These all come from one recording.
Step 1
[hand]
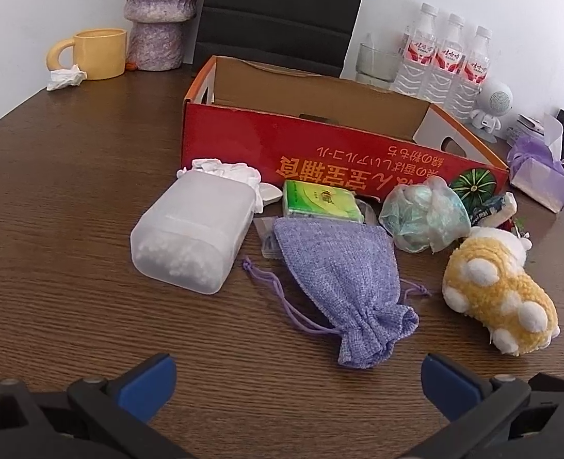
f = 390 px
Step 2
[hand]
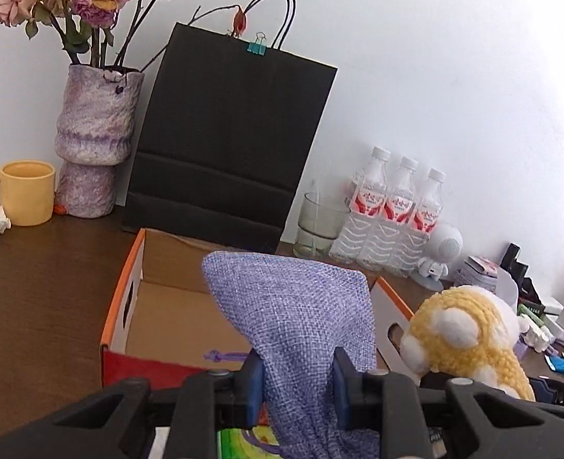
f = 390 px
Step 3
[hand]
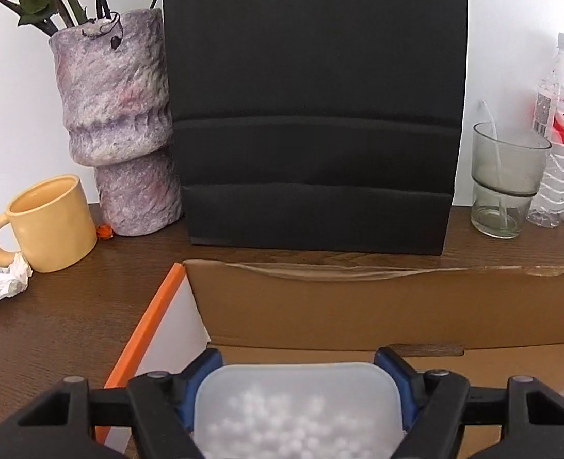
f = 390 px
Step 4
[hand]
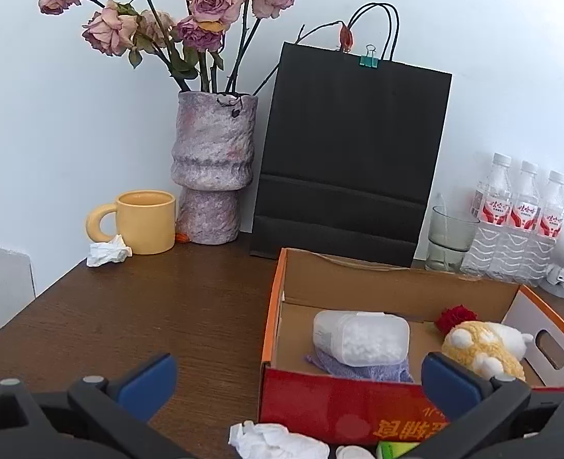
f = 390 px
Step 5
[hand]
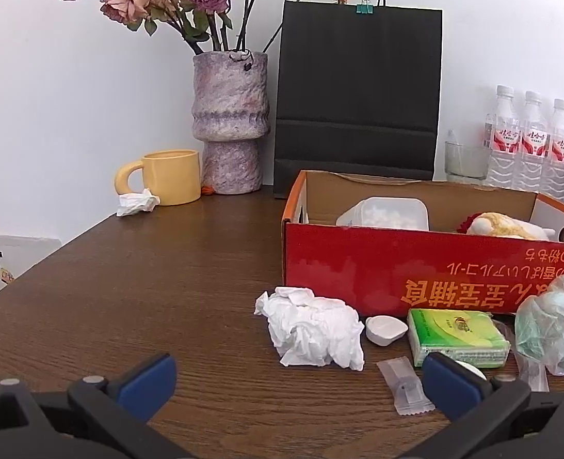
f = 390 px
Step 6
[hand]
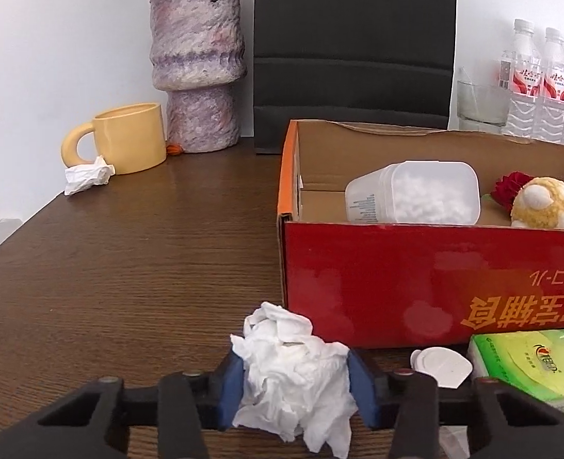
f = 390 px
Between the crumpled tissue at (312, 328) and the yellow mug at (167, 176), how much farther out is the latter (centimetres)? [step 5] 35 centimetres.
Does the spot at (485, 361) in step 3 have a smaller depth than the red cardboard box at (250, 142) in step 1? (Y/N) Y.
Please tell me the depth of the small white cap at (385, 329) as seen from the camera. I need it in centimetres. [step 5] 25 centimetres.
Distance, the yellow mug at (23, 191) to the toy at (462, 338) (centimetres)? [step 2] 57 centimetres.
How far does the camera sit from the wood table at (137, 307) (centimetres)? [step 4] 42 centimetres.
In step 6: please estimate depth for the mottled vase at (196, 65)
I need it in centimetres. 46 centimetres.
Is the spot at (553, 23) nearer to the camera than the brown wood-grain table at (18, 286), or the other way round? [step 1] The brown wood-grain table at (18, 286).
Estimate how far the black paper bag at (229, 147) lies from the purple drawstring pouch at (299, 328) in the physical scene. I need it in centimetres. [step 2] 46 centimetres.
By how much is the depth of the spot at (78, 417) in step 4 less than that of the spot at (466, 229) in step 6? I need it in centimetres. 7 centimetres.
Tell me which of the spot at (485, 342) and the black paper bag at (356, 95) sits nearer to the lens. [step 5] The spot at (485, 342).
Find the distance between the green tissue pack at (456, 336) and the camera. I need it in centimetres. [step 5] 23 centimetres.
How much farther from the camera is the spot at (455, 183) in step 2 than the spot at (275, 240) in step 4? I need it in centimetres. 15 centimetres.
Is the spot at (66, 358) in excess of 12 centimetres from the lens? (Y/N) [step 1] Y.
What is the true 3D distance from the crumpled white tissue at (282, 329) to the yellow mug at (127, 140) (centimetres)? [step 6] 39 centimetres.
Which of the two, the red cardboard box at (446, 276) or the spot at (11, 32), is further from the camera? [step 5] The spot at (11, 32).
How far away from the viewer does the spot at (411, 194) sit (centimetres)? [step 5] 47 centimetres.
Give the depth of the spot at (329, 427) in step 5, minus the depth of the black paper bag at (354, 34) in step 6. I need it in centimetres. -25 centimetres.
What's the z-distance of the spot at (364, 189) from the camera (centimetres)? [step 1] 36 centimetres.
